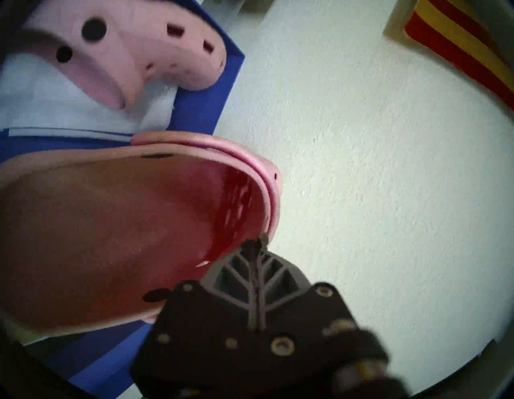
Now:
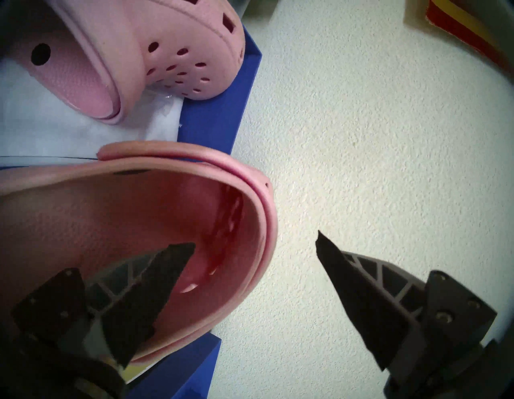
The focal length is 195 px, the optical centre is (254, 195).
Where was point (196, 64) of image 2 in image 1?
[184, 72]
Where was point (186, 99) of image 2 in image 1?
[179, 88]
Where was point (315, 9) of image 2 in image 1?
[305, 11]
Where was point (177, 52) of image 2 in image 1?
[169, 66]
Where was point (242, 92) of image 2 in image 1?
[226, 87]
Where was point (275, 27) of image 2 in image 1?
[267, 24]
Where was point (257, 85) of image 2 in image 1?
[245, 78]
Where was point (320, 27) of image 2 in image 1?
[306, 30]
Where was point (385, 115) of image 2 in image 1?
[345, 118]
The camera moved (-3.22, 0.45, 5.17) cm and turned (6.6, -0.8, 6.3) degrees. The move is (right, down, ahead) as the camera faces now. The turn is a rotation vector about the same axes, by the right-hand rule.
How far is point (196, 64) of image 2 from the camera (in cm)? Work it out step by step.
Same point in image 1: (184, 72)
Lens distortion: too large to triangulate
Depth by eye ≈ 13.2 cm
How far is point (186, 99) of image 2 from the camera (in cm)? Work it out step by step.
Same point in image 1: (179, 88)
Lens distortion: too large to triangulate
Depth by eye ≈ 22.0 cm
